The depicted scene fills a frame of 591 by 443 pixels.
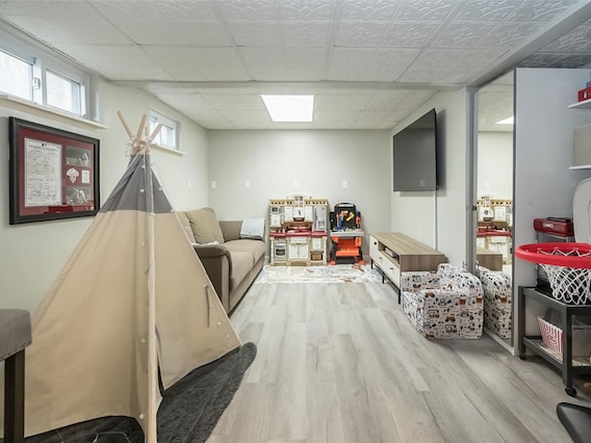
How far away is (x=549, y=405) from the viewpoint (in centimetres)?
199

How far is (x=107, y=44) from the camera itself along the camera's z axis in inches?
92.9

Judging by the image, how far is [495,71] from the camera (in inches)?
115

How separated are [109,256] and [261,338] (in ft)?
5.00

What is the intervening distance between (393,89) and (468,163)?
105cm

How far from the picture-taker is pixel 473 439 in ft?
5.57

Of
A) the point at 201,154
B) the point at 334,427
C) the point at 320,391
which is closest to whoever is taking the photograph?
the point at 334,427

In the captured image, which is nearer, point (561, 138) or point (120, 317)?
point (120, 317)

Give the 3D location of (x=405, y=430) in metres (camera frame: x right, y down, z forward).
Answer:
(0.58, 1.09, 1.77)

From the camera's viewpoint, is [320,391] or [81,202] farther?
[81,202]

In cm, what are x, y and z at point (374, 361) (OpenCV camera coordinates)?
(58, 104, 251)

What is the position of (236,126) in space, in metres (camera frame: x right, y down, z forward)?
(-1.02, -1.65, 5.77)

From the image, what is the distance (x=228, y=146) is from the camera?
20.1 ft

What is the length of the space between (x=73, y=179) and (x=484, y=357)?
11.3ft

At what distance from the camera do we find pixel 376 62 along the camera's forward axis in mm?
2743

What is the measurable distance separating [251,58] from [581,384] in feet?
10.6

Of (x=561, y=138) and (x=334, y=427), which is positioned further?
(x=561, y=138)

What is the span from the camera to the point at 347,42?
237cm

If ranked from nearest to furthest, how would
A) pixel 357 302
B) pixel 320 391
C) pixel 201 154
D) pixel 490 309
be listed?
pixel 320 391
pixel 490 309
pixel 357 302
pixel 201 154

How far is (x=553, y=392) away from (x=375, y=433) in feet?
4.08

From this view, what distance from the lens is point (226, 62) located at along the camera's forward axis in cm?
271

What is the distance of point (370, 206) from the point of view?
6207 millimetres

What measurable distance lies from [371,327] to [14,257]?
2831 mm
